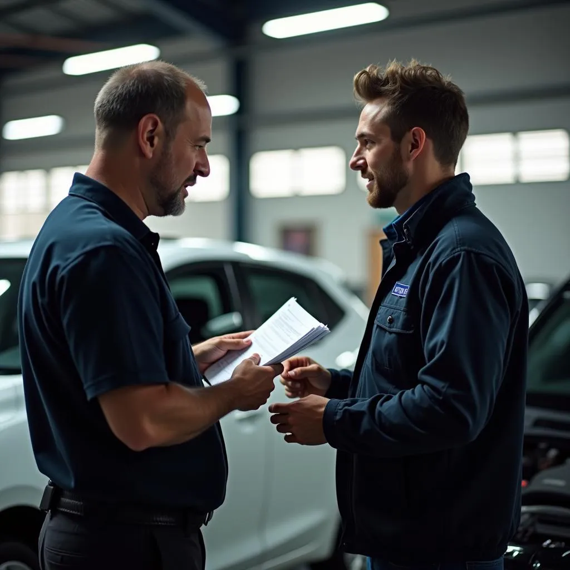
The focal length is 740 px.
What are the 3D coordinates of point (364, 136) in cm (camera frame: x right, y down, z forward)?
(19, -36, 177)

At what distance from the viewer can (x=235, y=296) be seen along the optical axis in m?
3.36

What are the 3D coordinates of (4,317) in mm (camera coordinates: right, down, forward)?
(-1055, 120, 2770)

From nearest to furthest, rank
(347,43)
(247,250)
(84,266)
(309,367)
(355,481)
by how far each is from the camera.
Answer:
(84,266) < (355,481) < (309,367) < (247,250) < (347,43)

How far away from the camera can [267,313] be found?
11.5 ft

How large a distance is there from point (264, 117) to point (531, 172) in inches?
197

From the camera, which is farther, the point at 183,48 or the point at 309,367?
the point at 183,48

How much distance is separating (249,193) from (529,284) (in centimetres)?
580

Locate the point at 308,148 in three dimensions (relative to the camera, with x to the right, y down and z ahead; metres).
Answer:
(0.43, -2.54, 13.78)

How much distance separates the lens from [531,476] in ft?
7.18

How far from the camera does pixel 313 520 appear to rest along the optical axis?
11.1ft

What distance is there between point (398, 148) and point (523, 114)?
10872 mm

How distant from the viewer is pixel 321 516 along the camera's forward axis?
344 cm

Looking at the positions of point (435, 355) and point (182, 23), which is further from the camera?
point (182, 23)

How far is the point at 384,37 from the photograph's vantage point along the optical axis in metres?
12.7

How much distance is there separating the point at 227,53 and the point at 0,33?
4.69m

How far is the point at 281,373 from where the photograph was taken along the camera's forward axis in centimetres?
184

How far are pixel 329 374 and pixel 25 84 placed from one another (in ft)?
54.4

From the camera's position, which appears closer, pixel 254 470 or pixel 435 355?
pixel 435 355

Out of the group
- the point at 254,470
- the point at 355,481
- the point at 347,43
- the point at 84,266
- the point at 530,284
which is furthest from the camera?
the point at 347,43

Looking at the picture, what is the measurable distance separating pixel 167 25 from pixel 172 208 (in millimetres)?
13415

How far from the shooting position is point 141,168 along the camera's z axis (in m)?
1.57

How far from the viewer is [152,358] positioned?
1.36 metres
